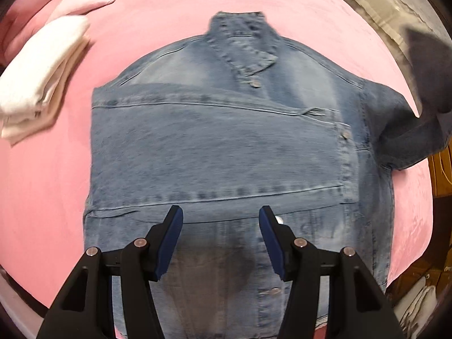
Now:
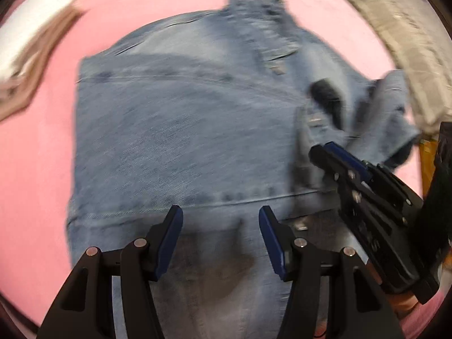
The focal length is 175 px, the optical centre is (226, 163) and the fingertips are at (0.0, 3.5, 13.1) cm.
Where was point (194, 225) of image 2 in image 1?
[192, 221]
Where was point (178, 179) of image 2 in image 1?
[168, 181]
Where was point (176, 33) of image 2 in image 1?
[166, 62]
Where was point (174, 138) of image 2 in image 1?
[164, 150]
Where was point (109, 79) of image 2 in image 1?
[115, 106]
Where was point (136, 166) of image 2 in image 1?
[136, 172]
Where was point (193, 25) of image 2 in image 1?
[180, 54]
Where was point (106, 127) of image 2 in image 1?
[114, 143]
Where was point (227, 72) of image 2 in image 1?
[204, 94]
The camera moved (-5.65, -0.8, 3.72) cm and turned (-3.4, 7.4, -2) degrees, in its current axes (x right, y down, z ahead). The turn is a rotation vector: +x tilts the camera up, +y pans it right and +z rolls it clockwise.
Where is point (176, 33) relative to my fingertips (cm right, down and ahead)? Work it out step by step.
In image 1: (166, 62)
Lens distortion: noticeable, but triangulation still works here
With the camera's turn undone = (166, 62) rotated by (3.4, -7.4, 2) degrees = (141, 39)
Shift in x = 141 - 176 = -35 px
Pixels from centre = 141 - 226 = -85 px
Depth = (focal length × move right - pixels from centre × move ahead) / shift = (175 × (-5.65) - (-85) × 3.72) / (-35) = (-988.75 - (-316.2)) / (-35) = -672.55 / (-35) = 19.2 cm
Right of the camera ≈ -7.1 cm
Down from the camera ≈ -18.6 cm
From the fingertips = (right, down, depth) - fingertips = (-7.1, -18.6, 19.2) - (0.0, 3.5, 13.1) = (-7.1, -22.1, 6.1) cm
Would closing now pinch that exact spot? no
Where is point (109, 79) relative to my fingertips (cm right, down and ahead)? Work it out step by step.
In image 1: (115, 106)
Lens distortion: noticeable, but triangulation still works here
With the camera's turn undone = (115, 106) rotated by (3.4, -7.4, 2) degrees = (80, 83)
Shift in x = 80 - 109 = -29 px
Pixels from centre = 80 - 226 = -146 px
Depth = (focal length × move right - pixels from centre × move ahead) / shift = (175 × (-5.65) - (-146) × 3.72) / (-29) = (-988.75 - (-543.12)) / (-29) = -445.63 / (-29) = 15.4 cm
Right of the camera ≈ -13.7 cm
Down from the camera ≈ -9.9 cm
From the fingertips = (right, down, depth) - fingertips = (-13.7, -9.9, 15.4) - (0.0, 3.5, 13.1) = (-13.7, -13.4, 2.3) cm
Would closing now pinch that exact spot? no
